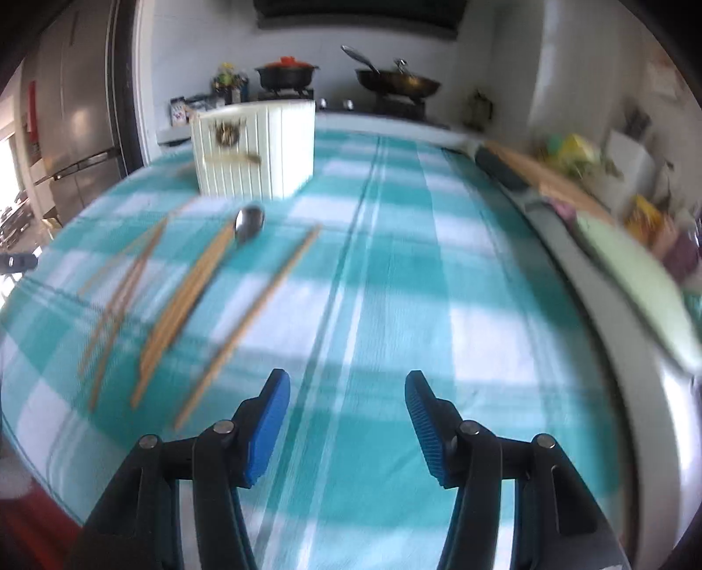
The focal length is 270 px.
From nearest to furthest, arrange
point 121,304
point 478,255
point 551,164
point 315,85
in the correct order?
1. point 121,304
2. point 478,255
3. point 551,164
4. point 315,85

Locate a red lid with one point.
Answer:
[287,63]

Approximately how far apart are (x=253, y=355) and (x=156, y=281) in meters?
0.138

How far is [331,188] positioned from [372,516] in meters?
0.383

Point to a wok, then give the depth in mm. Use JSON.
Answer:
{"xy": [397, 83], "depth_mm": 662}

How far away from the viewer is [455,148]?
64.2 cm

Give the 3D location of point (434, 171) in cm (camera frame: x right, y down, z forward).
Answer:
(17.8, -26.5, 47.6)

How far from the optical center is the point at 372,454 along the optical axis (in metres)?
0.134

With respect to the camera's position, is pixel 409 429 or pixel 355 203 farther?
pixel 355 203

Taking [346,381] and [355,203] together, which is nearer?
[346,381]

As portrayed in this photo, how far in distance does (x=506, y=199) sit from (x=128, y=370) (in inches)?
23.78

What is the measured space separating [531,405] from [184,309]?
0.917 ft

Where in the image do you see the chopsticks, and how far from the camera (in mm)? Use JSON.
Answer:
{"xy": [184, 302], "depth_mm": 197}

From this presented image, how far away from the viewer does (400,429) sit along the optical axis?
5.71 inches

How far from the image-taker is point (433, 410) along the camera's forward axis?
8.5 cm

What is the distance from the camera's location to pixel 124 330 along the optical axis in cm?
17.1

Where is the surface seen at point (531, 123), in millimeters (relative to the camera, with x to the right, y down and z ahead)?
(609, -589, 577)

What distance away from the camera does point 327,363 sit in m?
0.175

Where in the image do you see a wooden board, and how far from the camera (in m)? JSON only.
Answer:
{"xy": [548, 175], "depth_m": 0.378}

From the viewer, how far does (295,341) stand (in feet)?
0.605

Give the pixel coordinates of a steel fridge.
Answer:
(74, 131)

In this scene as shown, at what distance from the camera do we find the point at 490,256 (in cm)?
27.8
